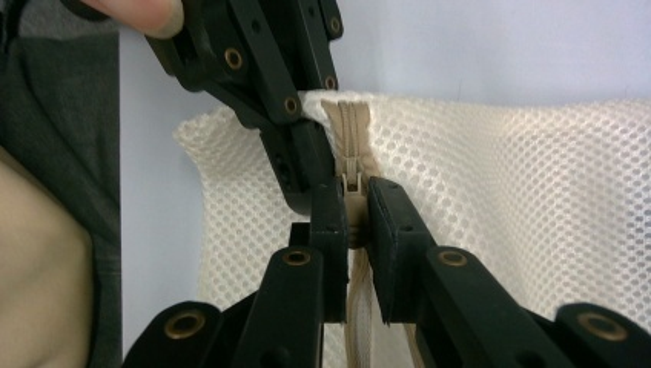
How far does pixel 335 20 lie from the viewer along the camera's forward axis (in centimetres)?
12.5

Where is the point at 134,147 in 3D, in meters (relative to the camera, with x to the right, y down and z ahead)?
(-0.087, -0.016, 0.152)

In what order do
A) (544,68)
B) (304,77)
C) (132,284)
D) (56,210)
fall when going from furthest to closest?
(56,210), (544,68), (132,284), (304,77)

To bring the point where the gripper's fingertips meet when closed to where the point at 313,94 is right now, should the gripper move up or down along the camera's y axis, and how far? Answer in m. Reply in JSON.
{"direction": "up", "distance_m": 0.032}

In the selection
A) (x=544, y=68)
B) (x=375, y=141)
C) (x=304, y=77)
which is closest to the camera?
(x=375, y=141)

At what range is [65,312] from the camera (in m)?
0.200

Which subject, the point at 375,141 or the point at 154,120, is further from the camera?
the point at 154,120

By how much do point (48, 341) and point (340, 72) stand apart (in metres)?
0.223

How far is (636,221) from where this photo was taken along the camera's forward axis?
14.2 cm

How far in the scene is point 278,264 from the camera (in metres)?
0.065

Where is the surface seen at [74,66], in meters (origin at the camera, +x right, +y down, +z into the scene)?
(-0.180, -0.084, 0.237)

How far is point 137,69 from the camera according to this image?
15.8 cm

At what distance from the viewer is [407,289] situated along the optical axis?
73mm

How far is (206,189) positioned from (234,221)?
0.019 meters

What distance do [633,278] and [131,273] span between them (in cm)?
21.7

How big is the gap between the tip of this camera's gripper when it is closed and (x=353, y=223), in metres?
0.021

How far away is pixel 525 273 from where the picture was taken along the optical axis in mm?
149

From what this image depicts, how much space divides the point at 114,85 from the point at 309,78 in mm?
194

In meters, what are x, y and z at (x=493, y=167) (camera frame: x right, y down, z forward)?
(0.075, -0.007, 0.149)

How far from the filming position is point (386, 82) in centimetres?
16.6

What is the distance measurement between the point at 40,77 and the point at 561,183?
1.059 feet

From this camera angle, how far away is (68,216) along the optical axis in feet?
0.711

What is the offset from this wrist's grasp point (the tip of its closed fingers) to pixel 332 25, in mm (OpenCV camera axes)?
(-6, -65, 11)

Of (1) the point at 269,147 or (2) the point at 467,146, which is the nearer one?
(1) the point at 269,147

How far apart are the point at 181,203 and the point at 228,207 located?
0.071 ft

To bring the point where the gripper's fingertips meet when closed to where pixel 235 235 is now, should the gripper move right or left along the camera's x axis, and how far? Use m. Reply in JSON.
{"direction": "left", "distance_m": 0.048}

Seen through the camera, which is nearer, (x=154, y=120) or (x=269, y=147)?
(x=269, y=147)
